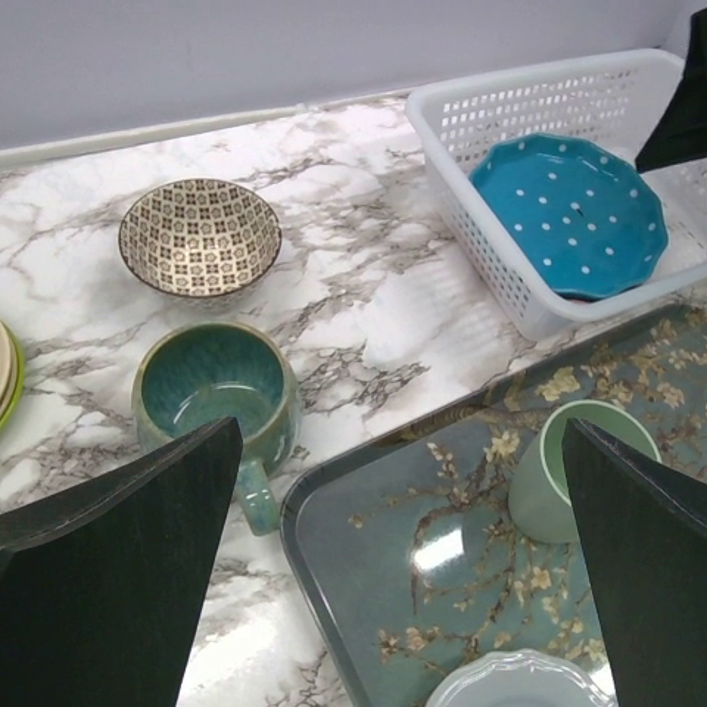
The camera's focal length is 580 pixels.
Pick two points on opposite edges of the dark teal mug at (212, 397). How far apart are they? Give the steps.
Real span: about 10.7 cm
Edges: (151, 352), (288, 454)
Span in pixels = sqrt((288 - 151)^2 + (454 - 352)^2) = 171 px
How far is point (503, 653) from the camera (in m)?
0.361
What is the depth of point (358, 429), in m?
0.446
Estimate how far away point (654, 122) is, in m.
0.651
